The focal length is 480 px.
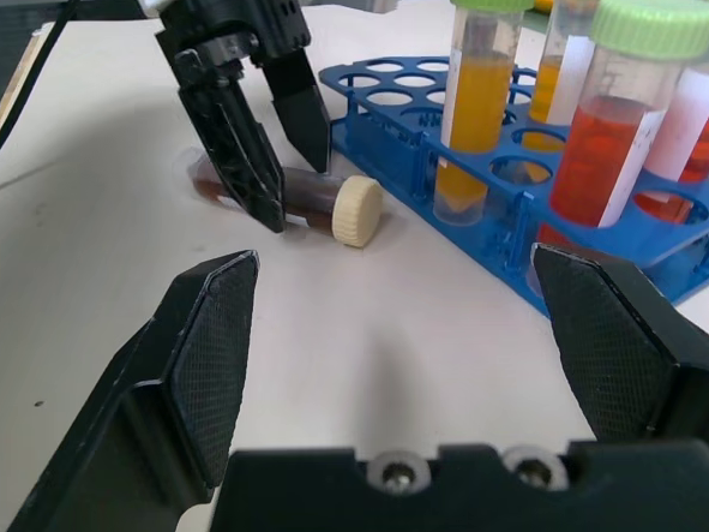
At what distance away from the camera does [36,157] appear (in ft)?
1.00

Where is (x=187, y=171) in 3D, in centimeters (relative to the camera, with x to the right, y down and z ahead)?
(-9.9, -5.6, 28.0)

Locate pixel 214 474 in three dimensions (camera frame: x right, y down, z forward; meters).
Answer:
(-0.021, 0.032, 0.072)

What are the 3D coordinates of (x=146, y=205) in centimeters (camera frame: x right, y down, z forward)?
(-11.5, -3.3, 26.2)

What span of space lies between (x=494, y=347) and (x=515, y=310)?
1.04 inches

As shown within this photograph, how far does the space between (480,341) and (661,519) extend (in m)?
0.15

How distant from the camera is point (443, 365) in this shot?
0.18 metres

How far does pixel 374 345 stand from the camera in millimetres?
187

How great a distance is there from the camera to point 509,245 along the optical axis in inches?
9.03

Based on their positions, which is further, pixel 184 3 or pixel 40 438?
pixel 184 3

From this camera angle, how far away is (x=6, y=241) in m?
0.24

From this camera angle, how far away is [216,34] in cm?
19.9

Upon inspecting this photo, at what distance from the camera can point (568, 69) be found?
23.0cm

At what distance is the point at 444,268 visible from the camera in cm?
22.7

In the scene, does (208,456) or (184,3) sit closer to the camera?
(208,456)

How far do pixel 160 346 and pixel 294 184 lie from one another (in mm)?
182

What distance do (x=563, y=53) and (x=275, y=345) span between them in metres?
0.19

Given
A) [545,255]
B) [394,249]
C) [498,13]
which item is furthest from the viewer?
[394,249]

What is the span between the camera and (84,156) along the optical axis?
30.7 centimetres

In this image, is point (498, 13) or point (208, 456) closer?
point (208, 456)

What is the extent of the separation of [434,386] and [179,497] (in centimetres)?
11.7

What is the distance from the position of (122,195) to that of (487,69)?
0.21 meters

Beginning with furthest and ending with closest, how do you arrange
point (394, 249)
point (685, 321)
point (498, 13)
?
point (394, 249), point (498, 13), point (685, 321)
